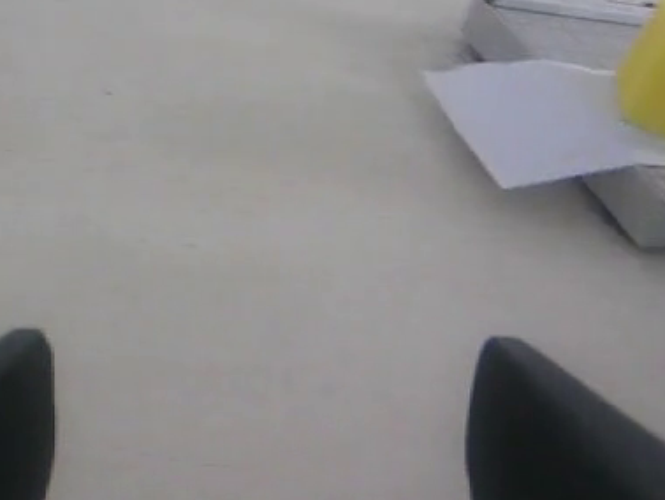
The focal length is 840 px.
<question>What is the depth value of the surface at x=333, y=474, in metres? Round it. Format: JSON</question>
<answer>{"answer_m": 0.32}</answer>
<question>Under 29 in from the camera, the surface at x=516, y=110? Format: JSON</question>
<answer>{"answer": true}</answer>
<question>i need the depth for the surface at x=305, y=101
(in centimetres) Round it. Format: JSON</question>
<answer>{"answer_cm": 49}</answer>
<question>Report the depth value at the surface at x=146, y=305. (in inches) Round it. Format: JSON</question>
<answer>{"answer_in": 13}</answer>
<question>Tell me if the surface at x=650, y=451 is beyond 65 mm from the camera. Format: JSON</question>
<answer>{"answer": true}</answer>
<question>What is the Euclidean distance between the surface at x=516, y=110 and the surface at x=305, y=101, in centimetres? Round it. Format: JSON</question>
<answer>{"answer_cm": 13}</answer>
